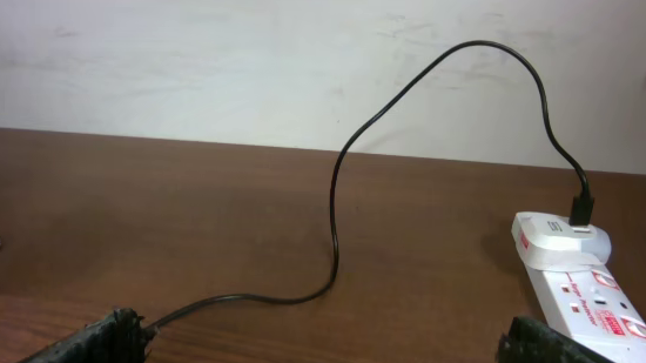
Which of the spot at pixel (354,195) and the spot at pixel (125,306) is at the greater distance from the camera? Answer in JSON. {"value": "spot at pixel (354,195)"}
What depth does the camera see the spot at pixel (542,295) at? Give it in inches. Answer in JSON. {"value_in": 12.8}
What's the depth to the spot at pixel (365,47)? Give it in inches. Answer in JSON. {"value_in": 22.0}
How far away from the viewer does the spot at pixel (209,130) sit? Give it in inches. Answer in JSON. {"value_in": 25.9}
distance from the spot at pixel (542,295) to the spot at pixel (209,130)? Give it in inches. Answer in JSON. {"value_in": 21.4}
So how far away from us is the spot at pixel (181,105) in this picture? Give it in inches. Answer in JSON. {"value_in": 25.4}
